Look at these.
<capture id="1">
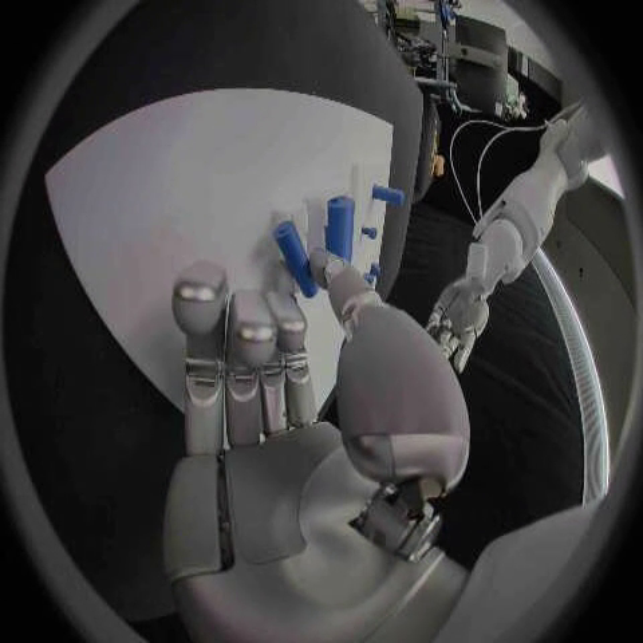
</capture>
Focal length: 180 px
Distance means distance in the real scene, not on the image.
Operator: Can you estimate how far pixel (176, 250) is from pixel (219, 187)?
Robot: about 3.4 centimeters
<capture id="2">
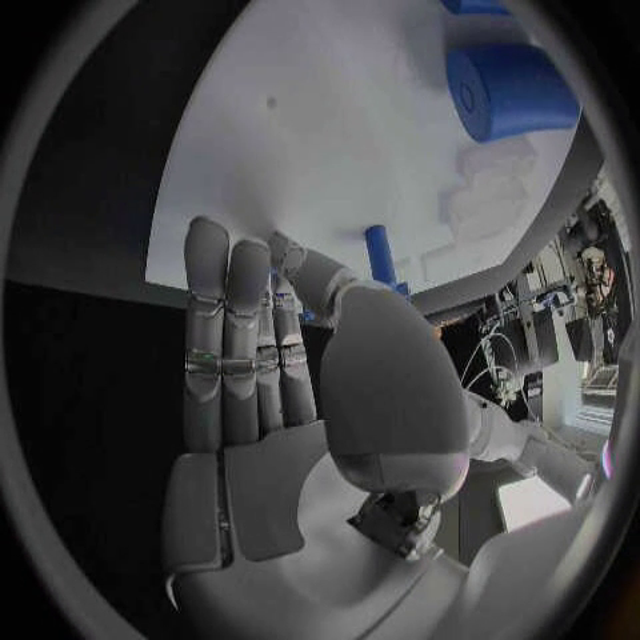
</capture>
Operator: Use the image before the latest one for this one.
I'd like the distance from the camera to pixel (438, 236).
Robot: about 165.8 centimeters
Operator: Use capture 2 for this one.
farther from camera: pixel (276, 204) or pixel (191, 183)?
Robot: pixel (276, 204)
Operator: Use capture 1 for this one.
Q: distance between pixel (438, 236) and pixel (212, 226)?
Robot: about 223.9 centimeters
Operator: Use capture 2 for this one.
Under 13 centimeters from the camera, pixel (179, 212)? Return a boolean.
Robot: true
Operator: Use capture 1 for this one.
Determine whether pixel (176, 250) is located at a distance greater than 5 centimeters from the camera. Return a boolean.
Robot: true
